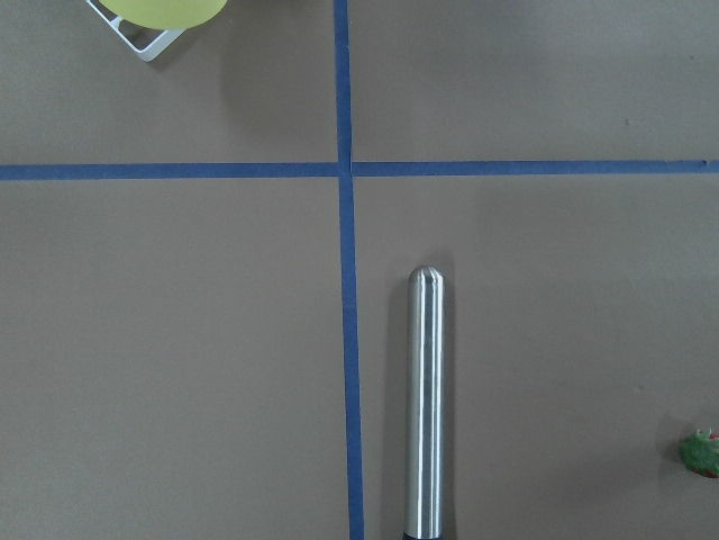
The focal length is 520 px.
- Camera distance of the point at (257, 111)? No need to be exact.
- roughly 347 millimeters
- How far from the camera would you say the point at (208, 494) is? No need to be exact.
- roughly 339 millimeters
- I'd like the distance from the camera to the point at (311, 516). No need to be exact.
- roughly 346 millimeters
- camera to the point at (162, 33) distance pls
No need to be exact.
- roughly 330 millimeters
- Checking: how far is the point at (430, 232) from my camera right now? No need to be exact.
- roughly 358 millimeters
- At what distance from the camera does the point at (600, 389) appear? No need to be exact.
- roughly 368 millimeters
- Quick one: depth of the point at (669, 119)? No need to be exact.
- roughly 377 millimeters
